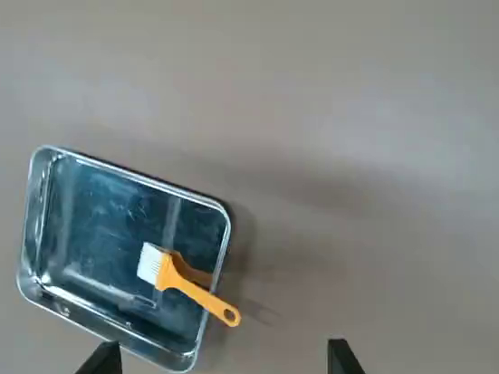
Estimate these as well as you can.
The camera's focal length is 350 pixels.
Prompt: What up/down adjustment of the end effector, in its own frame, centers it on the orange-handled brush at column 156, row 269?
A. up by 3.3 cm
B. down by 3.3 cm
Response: B. down by 3.3 cm

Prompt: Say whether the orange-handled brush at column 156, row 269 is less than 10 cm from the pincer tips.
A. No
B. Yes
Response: A. No

